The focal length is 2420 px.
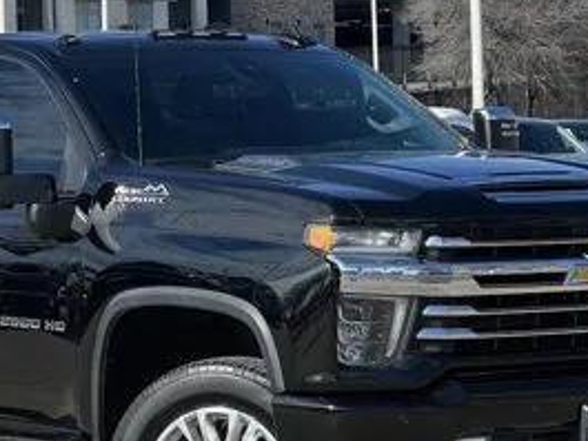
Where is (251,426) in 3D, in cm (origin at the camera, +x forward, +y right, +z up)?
(845, -15, -72)

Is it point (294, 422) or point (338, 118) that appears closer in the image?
point (294, 422)

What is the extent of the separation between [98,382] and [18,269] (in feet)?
1.94

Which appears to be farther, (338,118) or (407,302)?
(338,118)

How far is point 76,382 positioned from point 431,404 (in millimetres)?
1542

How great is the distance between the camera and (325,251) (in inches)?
321

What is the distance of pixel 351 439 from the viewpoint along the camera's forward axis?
26.4 ft

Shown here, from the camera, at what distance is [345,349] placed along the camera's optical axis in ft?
26.8

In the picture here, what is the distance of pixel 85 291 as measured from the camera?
890 centimetres

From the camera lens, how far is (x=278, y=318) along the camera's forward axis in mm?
8217

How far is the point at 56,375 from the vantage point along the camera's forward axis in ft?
29.7

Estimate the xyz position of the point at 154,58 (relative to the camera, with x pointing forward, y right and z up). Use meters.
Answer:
(9.69, -0.56, 0.65)

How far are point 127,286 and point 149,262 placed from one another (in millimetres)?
146

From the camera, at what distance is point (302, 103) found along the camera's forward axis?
383 inches

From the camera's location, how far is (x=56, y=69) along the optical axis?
9.47 meters

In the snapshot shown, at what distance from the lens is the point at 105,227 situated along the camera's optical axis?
8.90 metres

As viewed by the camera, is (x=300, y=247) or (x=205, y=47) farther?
(x=205, y=47)

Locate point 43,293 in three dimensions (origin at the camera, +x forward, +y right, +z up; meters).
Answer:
(9.06, -0.94, -0.28)

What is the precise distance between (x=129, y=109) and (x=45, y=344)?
990 millimetres

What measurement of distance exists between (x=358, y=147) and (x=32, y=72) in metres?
1.32

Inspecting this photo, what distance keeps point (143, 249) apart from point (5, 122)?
93cm
